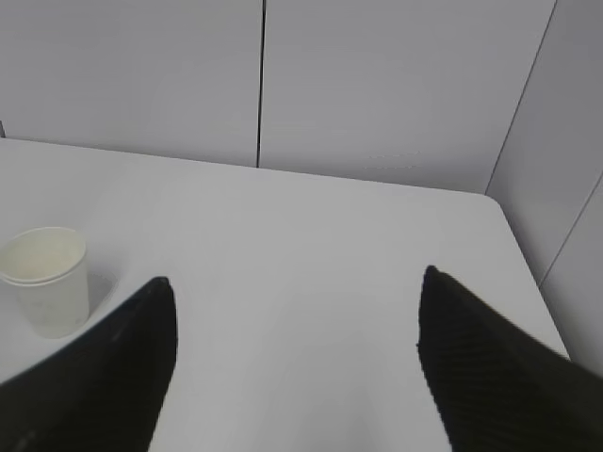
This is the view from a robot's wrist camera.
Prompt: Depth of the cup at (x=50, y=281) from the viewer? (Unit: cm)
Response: roughly 40.3 centimeters

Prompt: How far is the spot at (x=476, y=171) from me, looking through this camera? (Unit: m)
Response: roughly 0.770 meters

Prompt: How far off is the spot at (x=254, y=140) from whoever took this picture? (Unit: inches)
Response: roughly 29.1 inches

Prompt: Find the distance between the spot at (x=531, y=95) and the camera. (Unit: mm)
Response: roughly 670 millimeters

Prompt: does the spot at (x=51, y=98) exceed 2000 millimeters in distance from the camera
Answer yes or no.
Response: no

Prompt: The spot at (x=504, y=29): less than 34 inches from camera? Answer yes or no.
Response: yes

